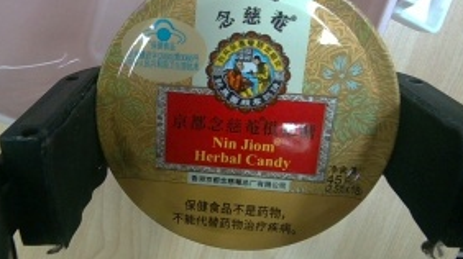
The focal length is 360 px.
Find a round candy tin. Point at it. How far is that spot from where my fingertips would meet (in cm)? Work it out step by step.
Where the fingertips would meet: at (235, 102), depth: about 11.4 cm
Round candy tin: at (247, 104), depth: about 8.0 cm
Ahead = object depth - fingertip depth = 8.0 - 11.4 = -3.4 cm
Right of the fingertips: about 0.0 cm
Down from the fingertips: about -0.2 cm
Total distance = sqrt(ahead^2 + right^2 + down^2) = sqrt((-3.4)^2 + 0.0^2 + (-0.2)^2) = 3.4 cm
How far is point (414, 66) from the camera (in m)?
0.24
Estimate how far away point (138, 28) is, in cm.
7.9
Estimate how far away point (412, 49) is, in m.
0.24
